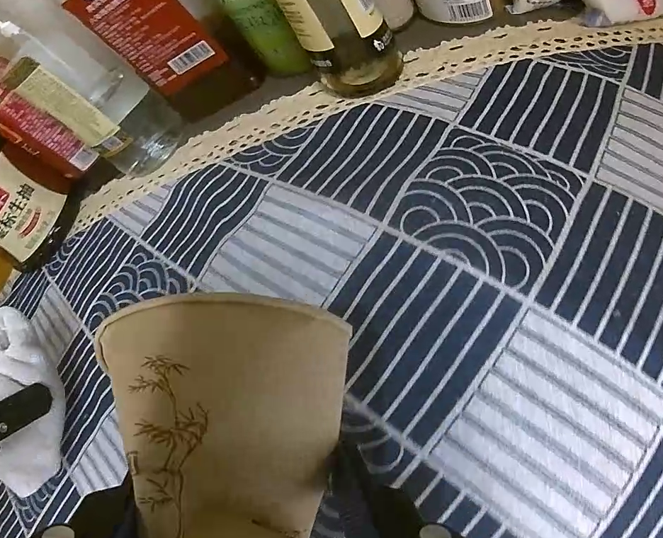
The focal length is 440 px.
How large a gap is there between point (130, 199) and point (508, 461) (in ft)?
0.98

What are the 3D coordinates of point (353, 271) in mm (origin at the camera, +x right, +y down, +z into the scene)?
(10, 1, 202)

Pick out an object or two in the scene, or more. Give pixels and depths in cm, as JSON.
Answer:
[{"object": "squashed brown paper cup", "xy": [227, 438], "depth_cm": 8.7}]

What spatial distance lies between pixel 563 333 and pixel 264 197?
17.0cm

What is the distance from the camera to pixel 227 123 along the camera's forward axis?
0.29m

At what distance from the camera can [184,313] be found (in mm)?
99

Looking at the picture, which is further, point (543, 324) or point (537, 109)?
point (537, 109)

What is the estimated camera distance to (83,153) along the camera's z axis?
30.4cm

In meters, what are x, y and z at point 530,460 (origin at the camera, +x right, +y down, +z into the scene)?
(0.076, 0.065, 0.137)

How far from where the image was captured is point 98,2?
208 mm

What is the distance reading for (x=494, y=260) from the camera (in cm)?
17.8

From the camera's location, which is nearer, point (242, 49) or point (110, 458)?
point (110, 458)

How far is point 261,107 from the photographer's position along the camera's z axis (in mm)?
288

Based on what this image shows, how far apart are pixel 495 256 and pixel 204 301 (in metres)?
0.13

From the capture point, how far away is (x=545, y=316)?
0.522ft

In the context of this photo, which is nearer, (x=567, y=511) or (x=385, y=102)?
(x=567, y=511)

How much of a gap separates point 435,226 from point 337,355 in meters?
0.11

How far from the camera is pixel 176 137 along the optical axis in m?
0.31
